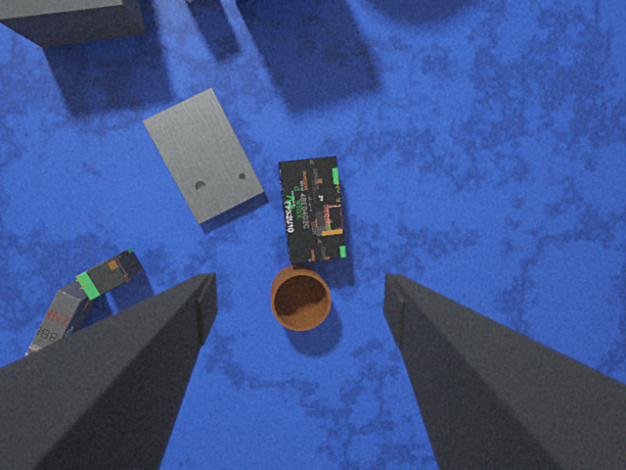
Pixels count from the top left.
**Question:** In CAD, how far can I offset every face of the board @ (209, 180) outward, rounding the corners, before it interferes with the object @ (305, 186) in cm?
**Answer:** about 1.4cm

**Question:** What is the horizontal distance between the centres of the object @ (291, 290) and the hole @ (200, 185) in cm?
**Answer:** about 12.8cm

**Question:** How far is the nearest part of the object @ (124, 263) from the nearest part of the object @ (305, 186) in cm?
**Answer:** about 12.8cm

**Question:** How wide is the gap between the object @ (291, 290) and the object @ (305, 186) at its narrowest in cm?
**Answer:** about 0.7cm

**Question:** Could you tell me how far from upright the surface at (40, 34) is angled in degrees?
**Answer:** about 0°

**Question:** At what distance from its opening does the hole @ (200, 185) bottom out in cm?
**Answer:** about 0.5cm

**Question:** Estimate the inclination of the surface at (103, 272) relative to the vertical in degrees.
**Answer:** about 90°

